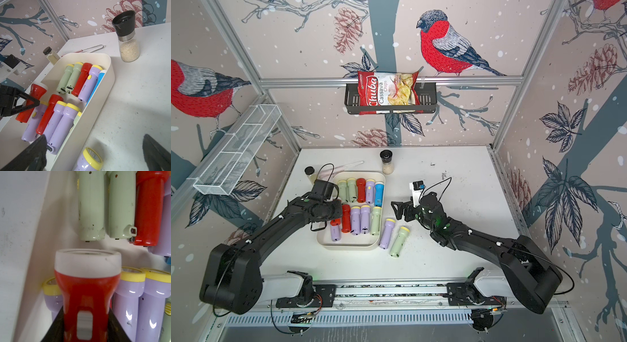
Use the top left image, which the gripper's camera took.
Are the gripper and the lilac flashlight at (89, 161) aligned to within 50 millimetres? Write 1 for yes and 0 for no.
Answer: 0
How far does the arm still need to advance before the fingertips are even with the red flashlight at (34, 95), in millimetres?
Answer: 185 millimetres.
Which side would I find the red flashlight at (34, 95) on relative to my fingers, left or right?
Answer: Left.
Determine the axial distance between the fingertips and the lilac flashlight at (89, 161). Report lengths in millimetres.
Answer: 37 millimetres.
